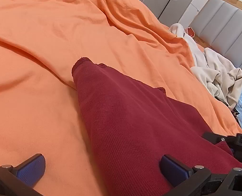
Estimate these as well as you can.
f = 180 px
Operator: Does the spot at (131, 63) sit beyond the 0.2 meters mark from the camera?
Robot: yes
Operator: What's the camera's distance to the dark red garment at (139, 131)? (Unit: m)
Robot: roughly 0.160 meters
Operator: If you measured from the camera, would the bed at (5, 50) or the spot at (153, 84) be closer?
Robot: the bed at (5, 50)
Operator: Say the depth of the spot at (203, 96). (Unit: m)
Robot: roughly 0.450 meters
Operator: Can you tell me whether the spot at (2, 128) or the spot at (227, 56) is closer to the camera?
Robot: the spot at (2, 128)
